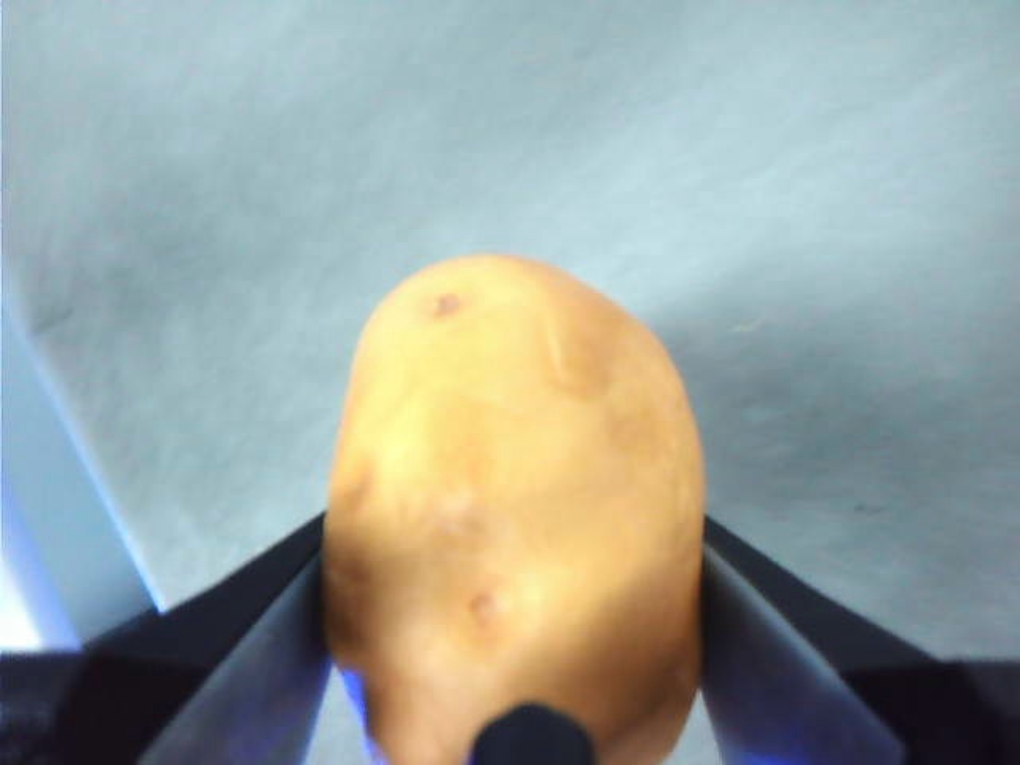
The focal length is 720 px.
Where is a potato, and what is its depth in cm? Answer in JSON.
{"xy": [515, 517], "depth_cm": 8.5}
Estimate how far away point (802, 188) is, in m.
0.283
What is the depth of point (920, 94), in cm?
28.5
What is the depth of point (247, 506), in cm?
27.2
